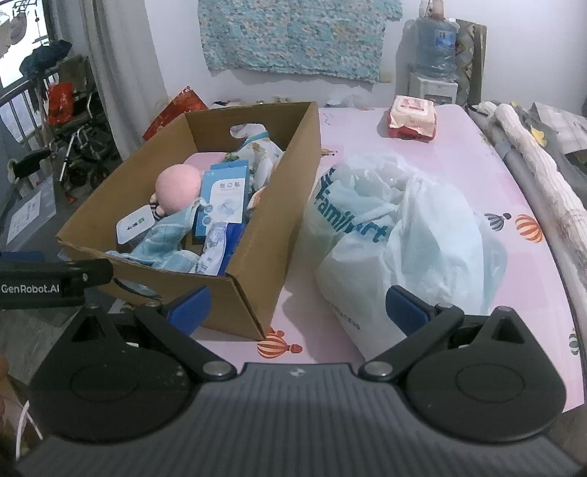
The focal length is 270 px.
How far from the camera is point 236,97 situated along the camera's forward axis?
194.0 cm

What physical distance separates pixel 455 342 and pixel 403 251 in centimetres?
13.6

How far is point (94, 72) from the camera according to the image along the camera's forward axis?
3.816 ft

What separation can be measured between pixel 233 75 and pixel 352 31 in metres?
0.93

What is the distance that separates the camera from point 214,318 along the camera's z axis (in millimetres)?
245

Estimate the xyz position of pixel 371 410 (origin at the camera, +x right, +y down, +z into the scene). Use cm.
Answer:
(1.4, 3.6, 4.3)

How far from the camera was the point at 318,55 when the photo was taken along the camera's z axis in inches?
64.19

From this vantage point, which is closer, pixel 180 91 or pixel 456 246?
pixel 456 246

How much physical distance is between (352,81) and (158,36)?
1.35 metres

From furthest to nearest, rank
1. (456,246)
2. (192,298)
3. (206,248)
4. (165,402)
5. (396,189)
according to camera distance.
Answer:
(206,248) > (396,189) > (456,246) > (192,298) > (165,402)

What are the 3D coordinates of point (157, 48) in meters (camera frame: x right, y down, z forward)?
(-0.808, -1.021, 1.184)

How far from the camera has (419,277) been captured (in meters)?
0.18

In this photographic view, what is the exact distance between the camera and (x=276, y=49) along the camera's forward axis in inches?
63.85

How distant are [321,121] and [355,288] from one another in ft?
1.89

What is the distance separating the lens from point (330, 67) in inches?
66.08

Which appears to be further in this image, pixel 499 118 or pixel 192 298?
pixel 499 118

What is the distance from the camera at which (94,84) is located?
133.0 centimetres
